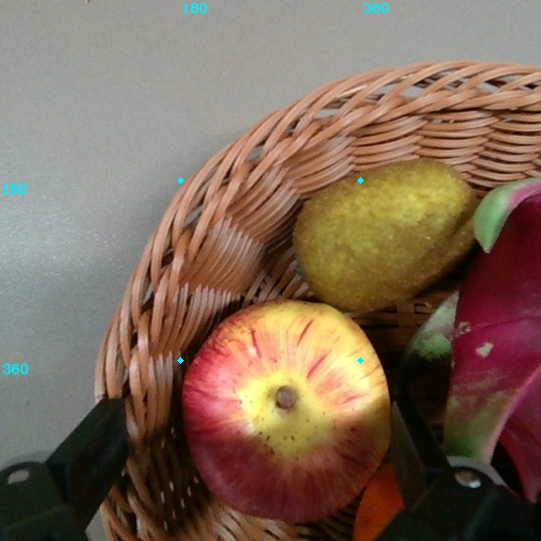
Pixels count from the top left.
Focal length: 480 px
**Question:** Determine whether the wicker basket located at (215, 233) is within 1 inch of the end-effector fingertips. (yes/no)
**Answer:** No

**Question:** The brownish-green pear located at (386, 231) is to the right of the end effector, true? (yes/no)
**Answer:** Yes

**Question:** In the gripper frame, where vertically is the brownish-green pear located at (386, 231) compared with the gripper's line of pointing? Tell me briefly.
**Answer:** The brownish-green pear located at (386, 231) is 2.7 inches up.

